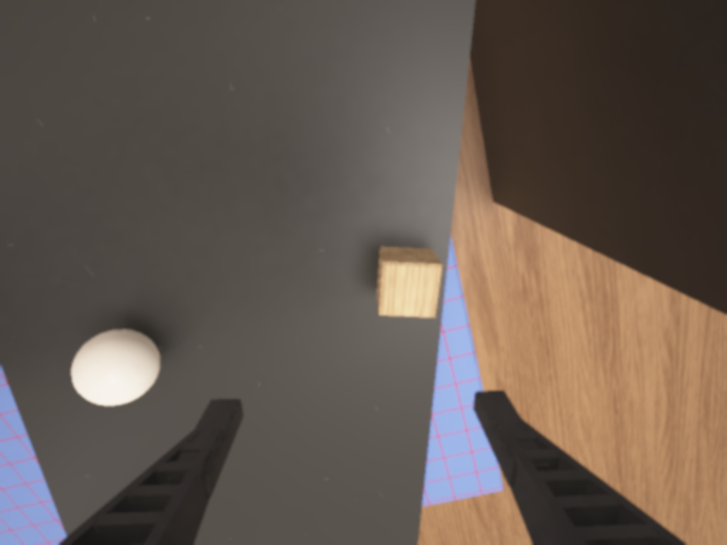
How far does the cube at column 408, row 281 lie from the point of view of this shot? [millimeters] 185 mm
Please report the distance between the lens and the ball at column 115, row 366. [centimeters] 19 cm
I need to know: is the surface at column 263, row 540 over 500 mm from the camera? no
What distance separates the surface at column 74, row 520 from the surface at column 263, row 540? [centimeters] 15 cm
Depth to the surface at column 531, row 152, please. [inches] 30 in
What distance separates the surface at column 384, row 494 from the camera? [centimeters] 28 cm
